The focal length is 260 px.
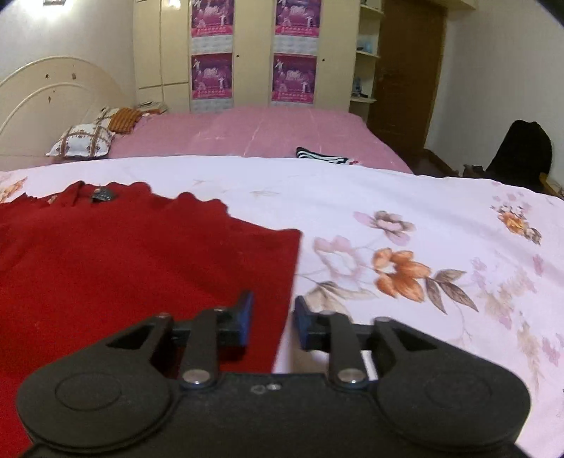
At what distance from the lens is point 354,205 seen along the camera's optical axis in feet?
0.869

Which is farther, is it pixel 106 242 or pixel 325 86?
pixel 325 86

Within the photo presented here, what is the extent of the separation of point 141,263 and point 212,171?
0.192 m

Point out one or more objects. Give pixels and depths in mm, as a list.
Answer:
- sweater [123,268]: 143 mm
- floral sheet [423,247]: 216 mm

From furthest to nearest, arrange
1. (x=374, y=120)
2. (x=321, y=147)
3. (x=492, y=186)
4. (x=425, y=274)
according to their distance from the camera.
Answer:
1. (x=374, y=120)
2. (x=321, y=147)
3. (x=492, y=186)
4. (x=425, y=274)

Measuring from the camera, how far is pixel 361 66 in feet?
7.214

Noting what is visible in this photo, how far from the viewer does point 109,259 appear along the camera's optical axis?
14.7 centimetres

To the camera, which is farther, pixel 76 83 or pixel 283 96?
pixel 283 96

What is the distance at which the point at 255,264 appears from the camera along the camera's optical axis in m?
0.159

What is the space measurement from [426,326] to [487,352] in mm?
58

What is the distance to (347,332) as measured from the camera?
0.083m

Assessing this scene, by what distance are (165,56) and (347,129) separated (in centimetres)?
185.5

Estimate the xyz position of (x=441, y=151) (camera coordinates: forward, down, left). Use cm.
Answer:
(253.8, -106.7, -196.5)

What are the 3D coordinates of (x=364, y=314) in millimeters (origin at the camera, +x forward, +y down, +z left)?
(165, 50, -60)

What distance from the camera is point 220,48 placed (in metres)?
1.823

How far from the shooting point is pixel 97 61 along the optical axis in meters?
1.298

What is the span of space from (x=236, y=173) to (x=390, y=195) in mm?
186

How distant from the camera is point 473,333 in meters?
0.146
